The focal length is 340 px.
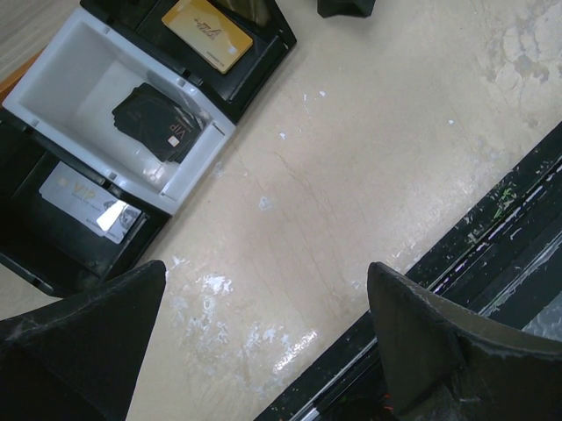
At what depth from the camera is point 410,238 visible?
42.0cm

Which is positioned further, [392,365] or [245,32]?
[245,32]

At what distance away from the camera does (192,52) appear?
404mm

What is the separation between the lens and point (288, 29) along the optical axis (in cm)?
36.9

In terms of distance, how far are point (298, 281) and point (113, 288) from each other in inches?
12.53

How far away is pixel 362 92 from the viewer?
42.0 centimetres

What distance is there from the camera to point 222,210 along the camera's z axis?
1.337 feet

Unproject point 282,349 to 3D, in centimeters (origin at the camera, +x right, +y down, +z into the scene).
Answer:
(-0.4, 16.3, 40.8)

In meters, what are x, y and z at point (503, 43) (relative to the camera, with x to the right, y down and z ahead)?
(0.279, -0.217, 0.431)

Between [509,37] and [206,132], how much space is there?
40.2 centimetres

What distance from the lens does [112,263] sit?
0.356 metres

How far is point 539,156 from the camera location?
0.431m

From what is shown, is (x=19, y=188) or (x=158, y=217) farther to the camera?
(x=19, y=188)

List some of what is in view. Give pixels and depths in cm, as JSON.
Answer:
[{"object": "black card", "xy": [158, 128], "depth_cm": 39.6}, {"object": "silver card", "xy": [93, 201], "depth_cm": 39.1}, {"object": "gold-tan card", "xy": [206, 34], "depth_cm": 39.9}]

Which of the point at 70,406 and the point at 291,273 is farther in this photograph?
the point at 291,273

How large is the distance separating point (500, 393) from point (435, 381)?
25 millimetres

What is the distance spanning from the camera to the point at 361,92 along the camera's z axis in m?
0.419

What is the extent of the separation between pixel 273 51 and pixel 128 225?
10.10 inches
